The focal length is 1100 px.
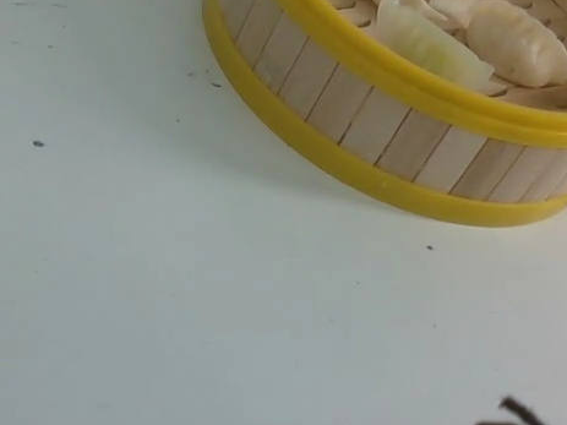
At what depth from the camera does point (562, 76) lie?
1.847 ft

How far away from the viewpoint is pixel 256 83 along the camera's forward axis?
1.646 feet

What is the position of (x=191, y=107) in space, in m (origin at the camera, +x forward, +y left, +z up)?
(0.491, 0.041, 0.047)

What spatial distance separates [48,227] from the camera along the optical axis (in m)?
0.409

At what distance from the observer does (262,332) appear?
0.417 m

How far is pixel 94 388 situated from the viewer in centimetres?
36.8

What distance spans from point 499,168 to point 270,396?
0.160m

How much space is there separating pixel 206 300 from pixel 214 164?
0.076m

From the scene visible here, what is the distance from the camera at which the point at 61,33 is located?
0.489 m

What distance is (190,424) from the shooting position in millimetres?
375

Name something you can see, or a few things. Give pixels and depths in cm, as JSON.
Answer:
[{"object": "steamer", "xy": [432, 140], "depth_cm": 47.5}]

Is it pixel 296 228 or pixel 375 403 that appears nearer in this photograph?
pixel 375 403

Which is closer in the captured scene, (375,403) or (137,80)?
(375,403)

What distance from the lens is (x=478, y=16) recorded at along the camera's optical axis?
563 mm

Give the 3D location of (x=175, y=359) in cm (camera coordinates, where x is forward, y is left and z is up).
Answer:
(39.2, 3.8, -5.3)

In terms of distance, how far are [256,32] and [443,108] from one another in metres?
0.092

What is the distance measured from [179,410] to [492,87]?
0.853ft

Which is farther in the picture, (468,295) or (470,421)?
(468,295)
